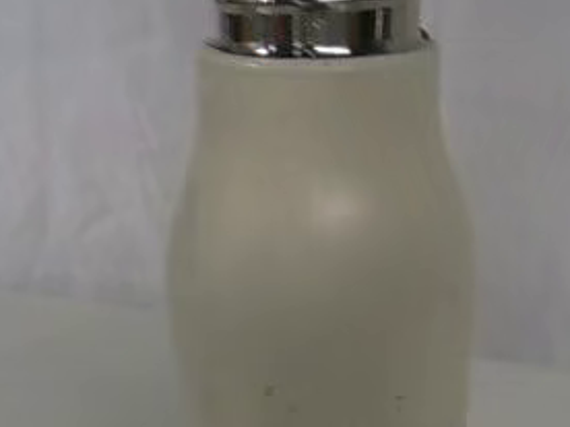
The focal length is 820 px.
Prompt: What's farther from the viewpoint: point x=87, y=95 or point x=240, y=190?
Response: Point x=87, y=95.

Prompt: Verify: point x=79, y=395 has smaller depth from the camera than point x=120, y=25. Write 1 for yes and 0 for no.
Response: 1

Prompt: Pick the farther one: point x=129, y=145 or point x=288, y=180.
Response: Point x=129, y=145 lies farther out.

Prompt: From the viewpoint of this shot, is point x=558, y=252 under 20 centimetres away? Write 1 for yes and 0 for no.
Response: 0

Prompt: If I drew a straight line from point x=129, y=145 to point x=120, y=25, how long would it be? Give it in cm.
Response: Approximately 7.8 centimetres.

